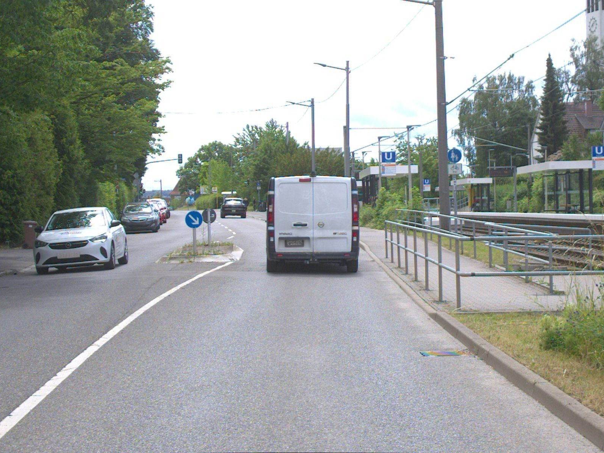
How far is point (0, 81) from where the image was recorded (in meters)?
28.8

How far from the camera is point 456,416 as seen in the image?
9146 millimetres

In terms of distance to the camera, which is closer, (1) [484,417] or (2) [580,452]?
(2) [580,452]

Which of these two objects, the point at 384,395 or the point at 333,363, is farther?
the point at 333,363

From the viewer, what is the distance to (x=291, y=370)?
11.4m

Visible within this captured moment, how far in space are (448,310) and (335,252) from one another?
25.7ft

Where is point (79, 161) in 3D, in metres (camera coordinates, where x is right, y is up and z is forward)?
(-10.19, 2.96, 59.33)

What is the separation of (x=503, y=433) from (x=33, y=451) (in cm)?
302

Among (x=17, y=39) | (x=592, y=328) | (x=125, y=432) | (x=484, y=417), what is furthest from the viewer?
(x=17, y=39)

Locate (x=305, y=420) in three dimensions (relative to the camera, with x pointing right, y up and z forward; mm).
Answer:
(26, -1323, 8890)

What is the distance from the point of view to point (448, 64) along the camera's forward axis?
4793 cm

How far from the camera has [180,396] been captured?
988 centimetres

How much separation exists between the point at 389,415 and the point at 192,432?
4.95ft

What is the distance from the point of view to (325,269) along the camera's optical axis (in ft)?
88.0

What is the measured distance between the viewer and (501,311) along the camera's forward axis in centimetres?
1606

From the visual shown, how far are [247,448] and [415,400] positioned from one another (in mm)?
2225

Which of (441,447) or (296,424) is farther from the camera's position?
(296,424)

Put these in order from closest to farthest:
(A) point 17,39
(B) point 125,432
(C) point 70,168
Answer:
1. (B) point 125,432
2. (A) point 17,39
3. (C) point 70,168

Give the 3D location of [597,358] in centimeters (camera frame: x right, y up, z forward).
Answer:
(249, -111, 1091)

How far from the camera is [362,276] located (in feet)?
81.7

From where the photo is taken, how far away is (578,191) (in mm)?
74674

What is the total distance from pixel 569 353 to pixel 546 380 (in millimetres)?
1548

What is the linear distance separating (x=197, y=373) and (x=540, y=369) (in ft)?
9.64
